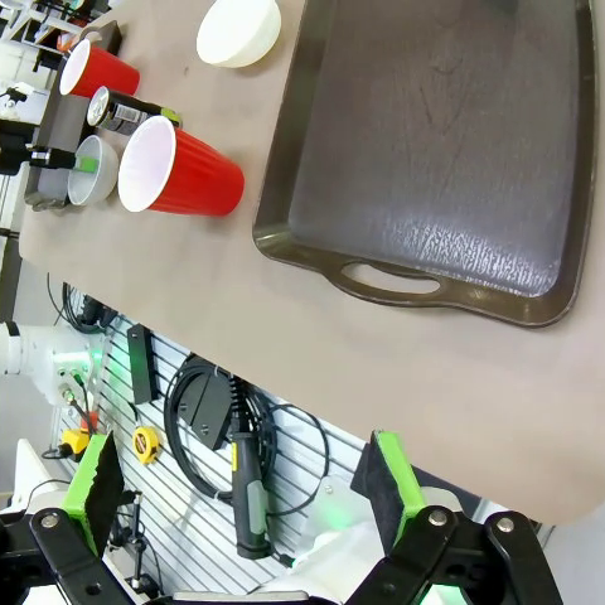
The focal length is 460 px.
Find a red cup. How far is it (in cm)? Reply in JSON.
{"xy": [170, 173], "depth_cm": 39.7}
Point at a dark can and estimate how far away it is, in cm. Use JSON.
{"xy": [117, 112], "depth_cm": 50.9}
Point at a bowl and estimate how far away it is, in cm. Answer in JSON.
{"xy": [240, 30], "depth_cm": 43.6}
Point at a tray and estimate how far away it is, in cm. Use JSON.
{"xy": [434, 150], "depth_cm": 32.0}
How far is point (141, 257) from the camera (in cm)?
61.6
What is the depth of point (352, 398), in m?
0.368
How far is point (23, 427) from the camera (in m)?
3.691
